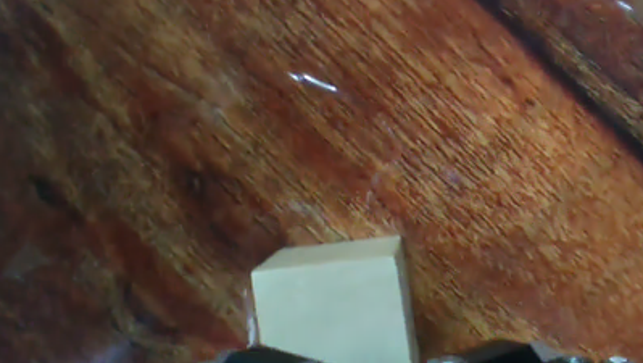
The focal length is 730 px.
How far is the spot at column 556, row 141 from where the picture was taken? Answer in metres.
I'd estimate 0.332 metres.
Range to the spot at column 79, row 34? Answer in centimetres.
Roughly 36.0 centimetres from the viewpoint.
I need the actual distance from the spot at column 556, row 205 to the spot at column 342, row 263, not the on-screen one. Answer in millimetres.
approx 113 millimetres
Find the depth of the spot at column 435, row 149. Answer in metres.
The camera is 0.340 metres from the spot at column 435, row 149.
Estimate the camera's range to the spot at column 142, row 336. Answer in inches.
Looks like 14.2 inches.
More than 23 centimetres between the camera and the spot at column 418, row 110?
yes
